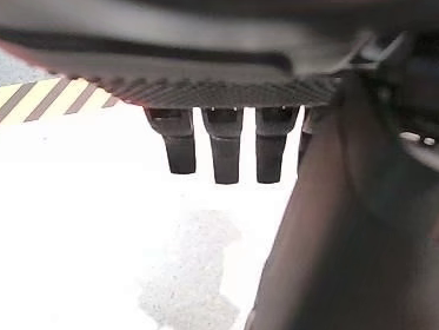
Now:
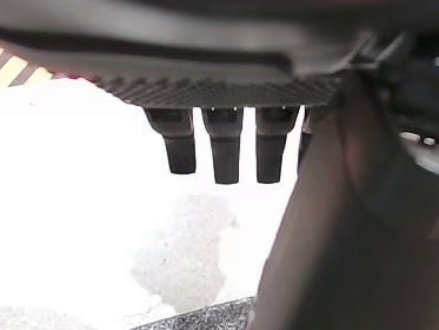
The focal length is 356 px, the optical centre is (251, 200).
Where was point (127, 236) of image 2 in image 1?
[137, 269]
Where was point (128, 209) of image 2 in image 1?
[138, 241]
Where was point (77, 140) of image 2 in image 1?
[88, 173]
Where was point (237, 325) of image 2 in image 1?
out of view
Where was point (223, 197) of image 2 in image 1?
[232, 228]
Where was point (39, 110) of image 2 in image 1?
[52, 144]
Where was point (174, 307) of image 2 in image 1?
out of view
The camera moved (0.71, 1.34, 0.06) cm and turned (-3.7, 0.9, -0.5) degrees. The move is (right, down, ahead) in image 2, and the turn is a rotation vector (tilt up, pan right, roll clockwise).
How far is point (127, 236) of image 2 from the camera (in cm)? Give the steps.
In image 1: (137, 269)
Lens distortion: small
Without the rotation = (137, 269) rotated by (3.7, -0.9, 0.5) degrees = (132, 245)
Parallax in y = 245 - 236 = 9 px, too small to triangulate
Depth ~ 56.3 cm
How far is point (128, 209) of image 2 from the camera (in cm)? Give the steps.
In image 1: (138, 241)
Lens distortion: small
Without the rotation = (138, 241) rotated by (3.7, -0.9, 0.5) degrees = (132, 217)
Parallax in y = 217 - 209 = 8 px, too small to triangulate
Depth ~ 57.6 cm
